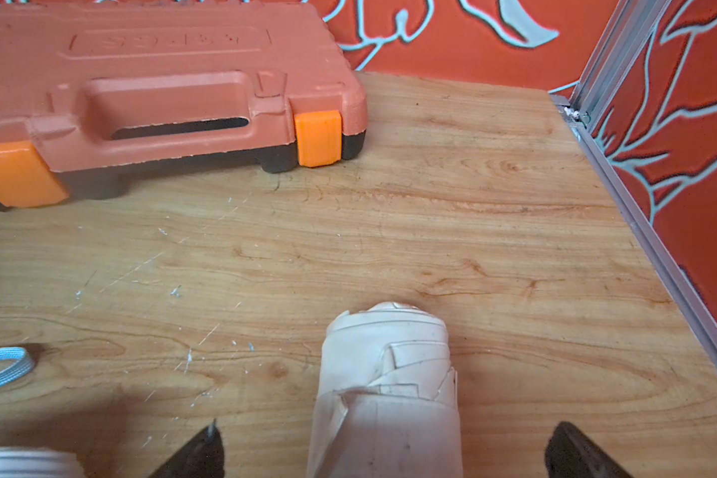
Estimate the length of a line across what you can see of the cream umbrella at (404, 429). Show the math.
Real size ≈ 5.7 cm
Endpoints: (312, 429), (460, 429)
Apparent size = 460 − 312 = 148 px
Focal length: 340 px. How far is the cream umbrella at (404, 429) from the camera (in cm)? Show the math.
Depth = focal length × real size / apparent size = 340 × 5.7 / 148 = 13.1 cm
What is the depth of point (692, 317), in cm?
28.6
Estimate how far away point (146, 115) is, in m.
0.238
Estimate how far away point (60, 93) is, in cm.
20.7
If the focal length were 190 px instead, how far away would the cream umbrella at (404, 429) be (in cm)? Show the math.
Depth = focal length × real size / apparent size = 190 × 5.7 / 148 = 7.3 cm
